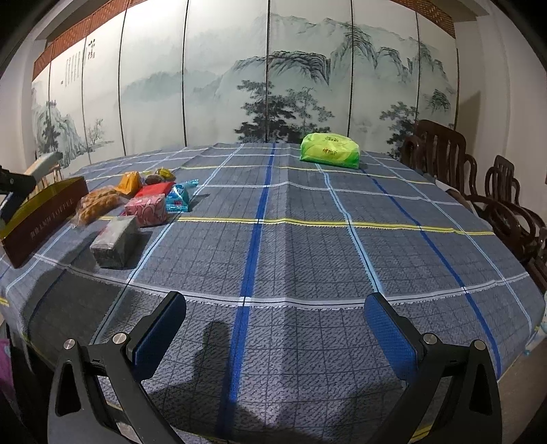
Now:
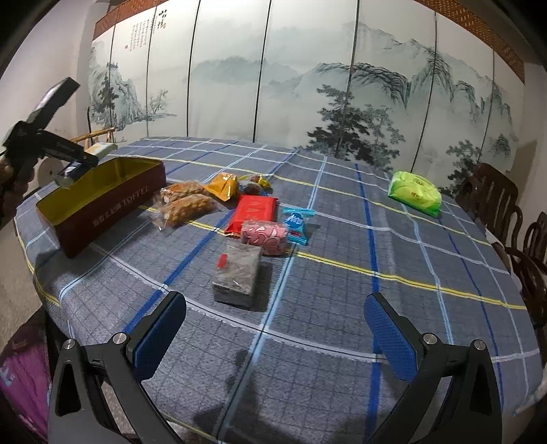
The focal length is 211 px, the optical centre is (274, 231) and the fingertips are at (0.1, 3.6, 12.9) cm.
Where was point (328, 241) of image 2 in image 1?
[213, 204]
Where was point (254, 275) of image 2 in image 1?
[124, 237]
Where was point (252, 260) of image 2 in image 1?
[124, 224]
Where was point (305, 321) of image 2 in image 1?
[167, 271]
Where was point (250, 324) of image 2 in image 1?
[119, 280]
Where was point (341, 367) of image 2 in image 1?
[196, 312]
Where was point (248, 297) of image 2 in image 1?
[116, 255]
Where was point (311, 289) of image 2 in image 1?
[182, 244]
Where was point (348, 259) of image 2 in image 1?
[230, 214]
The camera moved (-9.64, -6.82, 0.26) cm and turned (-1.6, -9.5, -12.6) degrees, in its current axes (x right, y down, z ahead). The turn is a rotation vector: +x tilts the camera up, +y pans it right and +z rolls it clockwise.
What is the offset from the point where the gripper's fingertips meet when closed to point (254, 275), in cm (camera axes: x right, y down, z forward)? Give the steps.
Same point in image 1: (124, 237)
Lens distortion: too large to triangulate
Depth ≈ 18.0 cm
Right of the camera = (x - centre x) · depth / focal length = (254 - 274) · 18.0 / 211 = -1.7 cm
Down from the camera = (y - centre y) · depth / focal length = (275 - 231) · 18.0 / 211 = 3.8 cm
From the fingertips = (right, down, depth) - fingertips = (-1.7, 3.8, 18.0) - (0.1, 3.6, 12.9) = (-1.8, 0.2, 5.1) cm
Is that point where the fingertips would close? no
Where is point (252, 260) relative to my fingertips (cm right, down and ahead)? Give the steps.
Same point in image 1: (124, 224)
Lens distortion: too large to triangulate
Depth ≈ 19.4 cm
Right of the camera = (x - centre x) · depth / focal length = (252 - 274) · 19.4 / 211 = -2.0 cm
Down from the camera = (y - centre y) · depth / focal length = (260 - 231) · 19.4 / 211 = 2.7 cm
From the fingertips = (right, down, depth) - fingertips = (-2.0, 2.7, 19.4) - (0.1, 3.6, 12.9) = (-2.1, -0.9, 6.5) cm
Is that point where the fingertips would close? no
